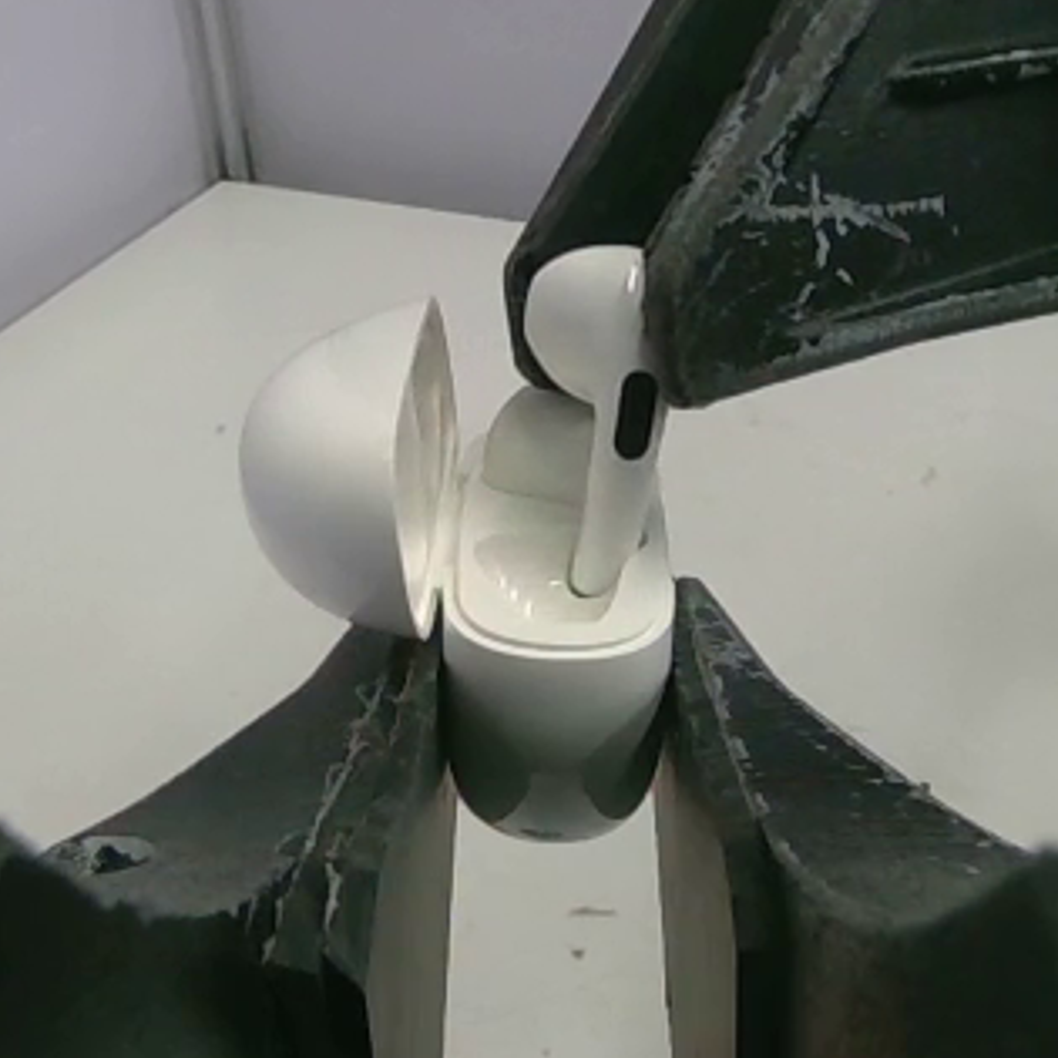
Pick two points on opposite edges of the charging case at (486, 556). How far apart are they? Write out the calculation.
Actual span: about 5.0 cm
Endpoints: (315, 345), (653, 762)
Apparent span = sqrt((653 - 315)^2 + (762 - 345)^2) = 537 px
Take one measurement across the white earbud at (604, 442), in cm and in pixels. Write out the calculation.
Actual span: about 2.9 cm
Endpoints: (577, 250), (623, 569)
Apparent span = sqrt((623 - 577)^2 + (569 - 250)^2) = 322 px
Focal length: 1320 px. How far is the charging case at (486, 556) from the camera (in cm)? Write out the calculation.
Depth = focal length * actual span / apparent span = 1320 * 5.0 / 537 = 12.3 cm
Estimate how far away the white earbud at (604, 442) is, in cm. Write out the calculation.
Depth = focal length * actual span / apparent span = 1320 * 2.9 / 322 = 11.9 cm
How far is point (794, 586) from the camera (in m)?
0.569
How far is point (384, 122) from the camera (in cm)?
92.8
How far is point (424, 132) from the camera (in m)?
0.922
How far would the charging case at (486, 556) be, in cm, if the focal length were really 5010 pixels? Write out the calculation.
Depth = focal length * actual span / apparent span = 5010 * 5.0 / 537 = 46.6 cm
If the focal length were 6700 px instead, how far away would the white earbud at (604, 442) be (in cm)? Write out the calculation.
Depth = focal length * actual span / apparent span = 6700 * 2.9 / 322 = 60.3 cm
